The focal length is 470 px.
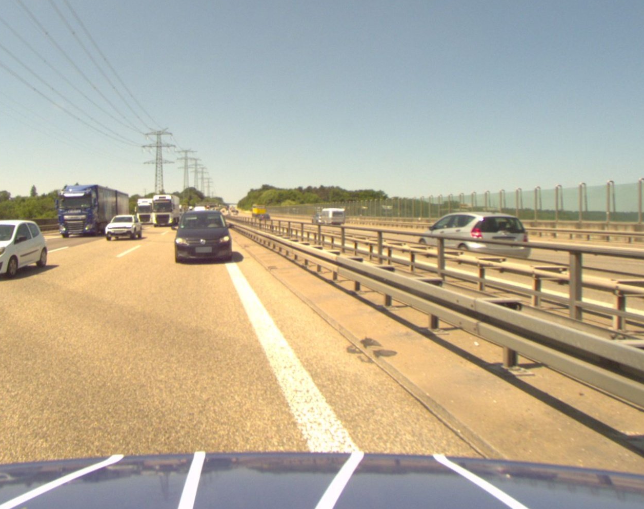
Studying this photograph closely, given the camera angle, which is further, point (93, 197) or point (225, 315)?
point (93, 197)

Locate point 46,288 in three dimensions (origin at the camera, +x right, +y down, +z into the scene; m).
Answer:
(-6.39, 0.84, 9.67)

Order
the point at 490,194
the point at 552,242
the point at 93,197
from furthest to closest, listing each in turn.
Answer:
the point at 490,194, the point at 93,197, the point at 552,242

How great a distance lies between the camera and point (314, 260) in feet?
31.1

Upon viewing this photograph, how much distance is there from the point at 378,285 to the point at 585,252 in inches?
257

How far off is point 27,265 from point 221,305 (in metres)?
6.90

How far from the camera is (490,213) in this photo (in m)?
44.3

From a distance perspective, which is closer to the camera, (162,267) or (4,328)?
(4,328)

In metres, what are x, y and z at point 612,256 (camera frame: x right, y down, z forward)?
(5.16, -0.02, 10.60)

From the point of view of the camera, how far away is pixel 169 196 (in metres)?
53.8

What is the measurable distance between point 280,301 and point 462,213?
136 ft

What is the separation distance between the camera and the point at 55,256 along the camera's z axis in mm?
16751

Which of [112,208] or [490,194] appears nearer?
[112,208]

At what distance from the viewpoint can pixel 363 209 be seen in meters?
75.0

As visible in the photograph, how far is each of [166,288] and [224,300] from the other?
210cm

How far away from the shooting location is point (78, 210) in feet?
98.2

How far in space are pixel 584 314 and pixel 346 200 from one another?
243 feet

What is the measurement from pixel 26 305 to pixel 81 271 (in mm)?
4939

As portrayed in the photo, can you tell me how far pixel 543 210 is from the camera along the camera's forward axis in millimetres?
38481

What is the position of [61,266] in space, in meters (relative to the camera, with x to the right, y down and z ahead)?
(-8.56, 0.46, 13.73)

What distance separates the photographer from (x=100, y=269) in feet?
43.0

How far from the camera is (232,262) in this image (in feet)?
47.6

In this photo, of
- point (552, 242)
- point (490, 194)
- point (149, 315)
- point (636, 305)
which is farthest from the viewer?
point (490, 194)
